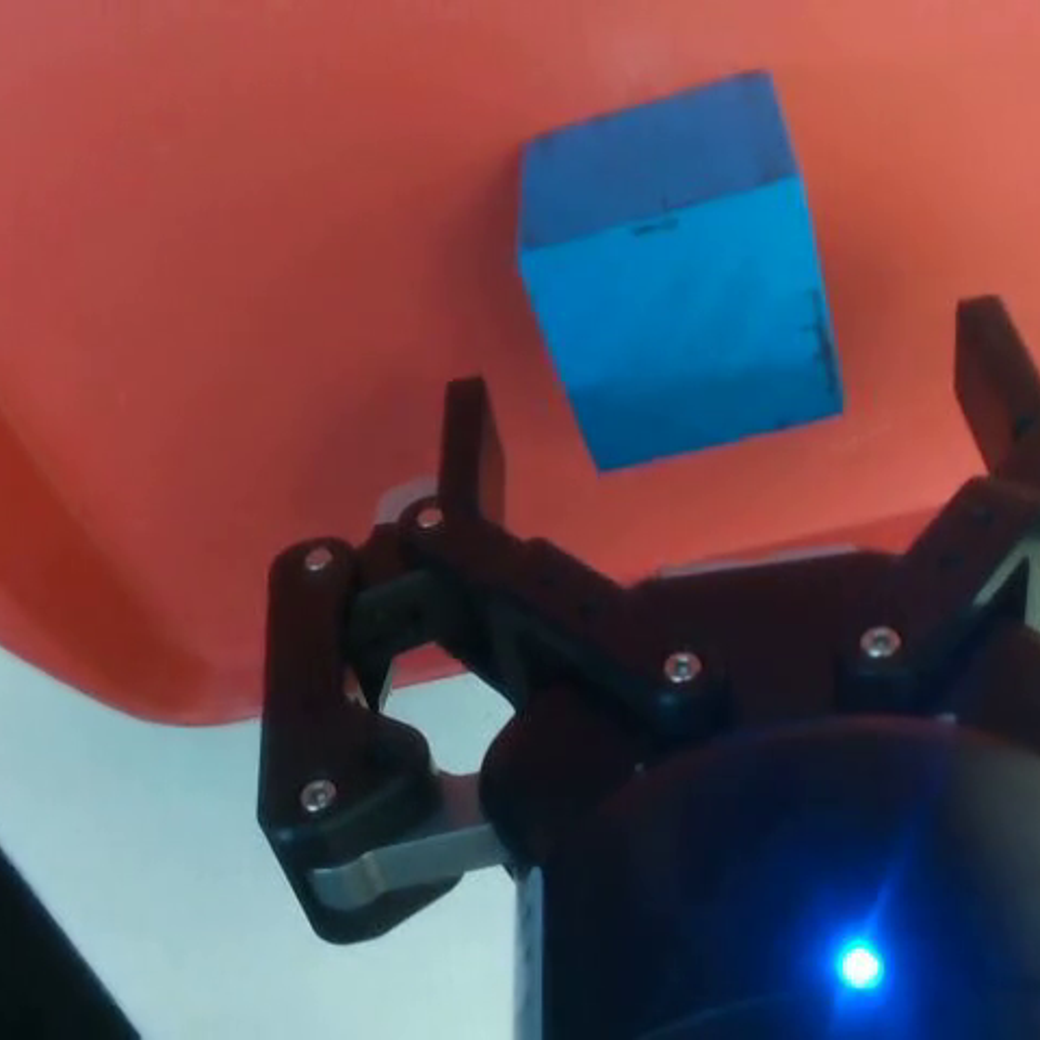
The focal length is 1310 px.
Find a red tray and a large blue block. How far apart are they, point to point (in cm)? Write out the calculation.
Red tray: pixel (176, 254), depth ≈ 28.8 cm
Large blue block: pixel (668, 239), depth ≈ 22.3 cm
Gap in the image plane ≈ 10.1 cm
Depth gap = 28.8 - 22.3 = 6.5 cm
Straight-line distance = √(gap in the image plane² + depth gap²) = √(10.1² + 6.5²) = 12.0 cm
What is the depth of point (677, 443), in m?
0.249
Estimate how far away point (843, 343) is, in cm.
29.8
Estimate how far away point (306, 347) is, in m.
0.303
